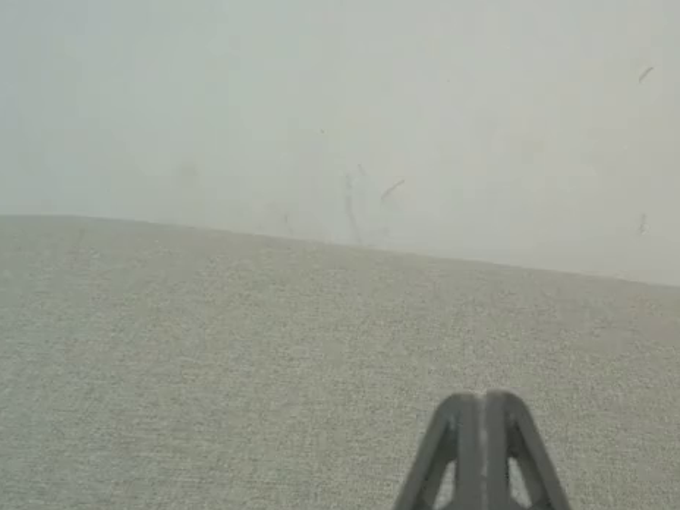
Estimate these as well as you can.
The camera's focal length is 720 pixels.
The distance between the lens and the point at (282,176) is 657 mm.
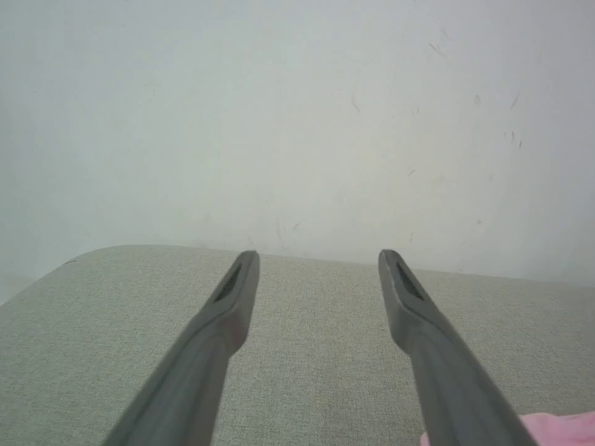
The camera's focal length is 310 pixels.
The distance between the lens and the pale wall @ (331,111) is 497 mm.
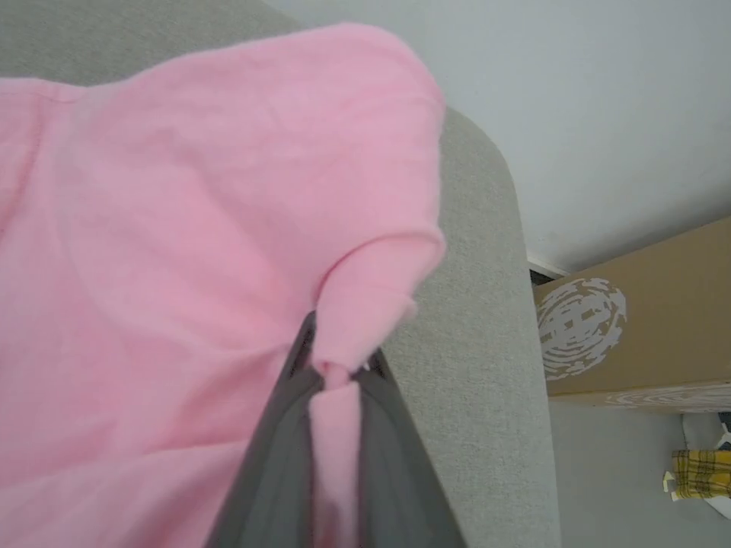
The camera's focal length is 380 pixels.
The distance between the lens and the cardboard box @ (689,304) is 590 mm.
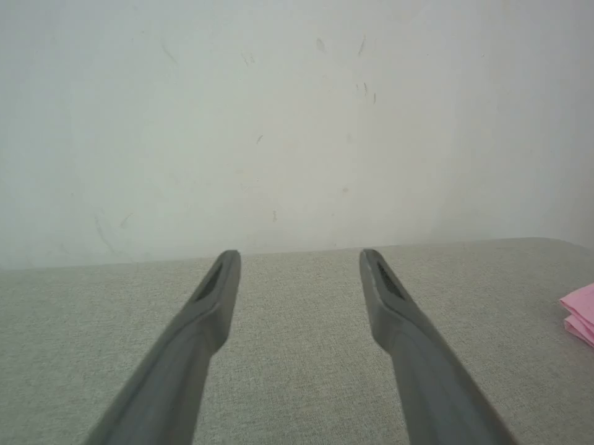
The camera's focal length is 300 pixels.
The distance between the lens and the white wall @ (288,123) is 450 mm.
